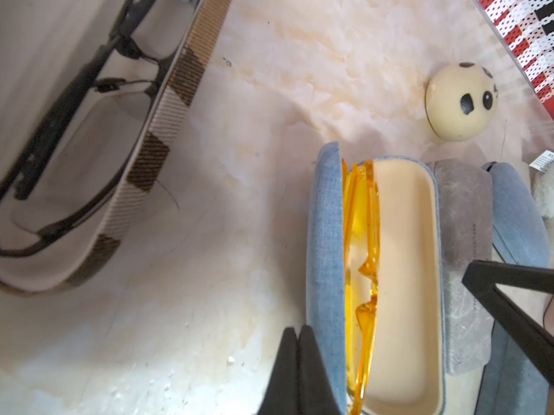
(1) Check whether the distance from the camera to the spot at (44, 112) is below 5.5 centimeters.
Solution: No.
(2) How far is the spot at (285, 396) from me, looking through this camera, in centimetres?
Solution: Measured from the camera, the spot at (285, 396) is 6.3 centimeters away.
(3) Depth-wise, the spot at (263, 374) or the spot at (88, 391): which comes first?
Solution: Of the two, the spot at (263, 374) and the spot at (88, 391), the one nearest the camera is the spot at (88, 391).
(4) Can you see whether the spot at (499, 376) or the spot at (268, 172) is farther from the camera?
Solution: In terms of distance to the camera, between the spot at (499, 376) and the spot at (268, 172) the larger belongs to the spot at (499, 376).
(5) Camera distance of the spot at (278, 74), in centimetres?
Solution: Judging by eye, the spot at (278, 74) is 15.3 centimeters from the camera.
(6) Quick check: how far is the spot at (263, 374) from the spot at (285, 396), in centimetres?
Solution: The actual distance between the spot at (263, 374) and the spot at (285, 396) is close to 9.1 centimeters.
